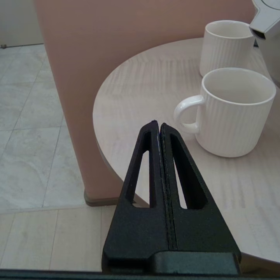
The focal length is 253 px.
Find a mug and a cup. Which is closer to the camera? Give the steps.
Mug: at (233, 112), depth ≈ 29.3 cm
Cup: at (224, 47), depth ≈ 43.4 cm
Compare the depths: 29.3 < 43.4
Closer: mug
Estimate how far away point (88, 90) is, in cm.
73.1
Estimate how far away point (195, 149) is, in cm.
35.5
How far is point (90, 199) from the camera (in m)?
1.085
